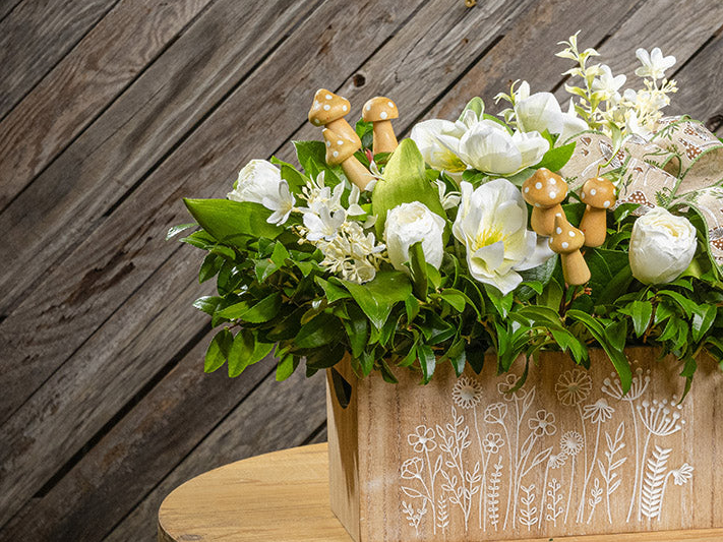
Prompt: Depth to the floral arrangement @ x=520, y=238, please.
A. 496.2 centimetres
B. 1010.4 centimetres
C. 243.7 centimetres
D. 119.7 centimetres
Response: D.

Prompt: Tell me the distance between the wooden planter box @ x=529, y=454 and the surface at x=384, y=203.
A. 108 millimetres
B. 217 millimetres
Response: B.

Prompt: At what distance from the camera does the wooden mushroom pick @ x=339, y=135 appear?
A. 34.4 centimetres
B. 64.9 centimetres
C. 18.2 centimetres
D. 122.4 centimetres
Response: D.

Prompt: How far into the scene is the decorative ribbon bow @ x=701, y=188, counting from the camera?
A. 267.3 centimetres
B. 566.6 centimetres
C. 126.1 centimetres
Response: C.

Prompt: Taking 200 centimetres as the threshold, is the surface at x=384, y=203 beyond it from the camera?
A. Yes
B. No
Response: B.

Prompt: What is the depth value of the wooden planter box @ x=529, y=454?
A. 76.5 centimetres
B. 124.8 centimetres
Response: B.

